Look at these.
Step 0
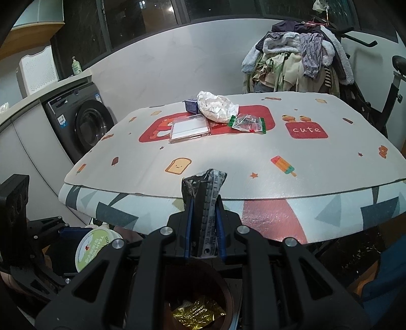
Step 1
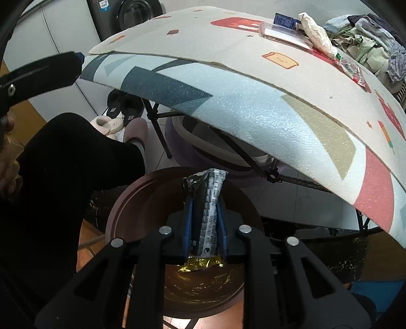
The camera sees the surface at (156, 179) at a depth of 26 cm.
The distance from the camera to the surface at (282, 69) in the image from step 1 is 14 cm.
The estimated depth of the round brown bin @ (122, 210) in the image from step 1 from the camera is 24 cm.
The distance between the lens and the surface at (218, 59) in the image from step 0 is 104 cm.
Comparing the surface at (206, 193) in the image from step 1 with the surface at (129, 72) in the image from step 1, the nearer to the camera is the surface at (206, 193) in the image from step 1.
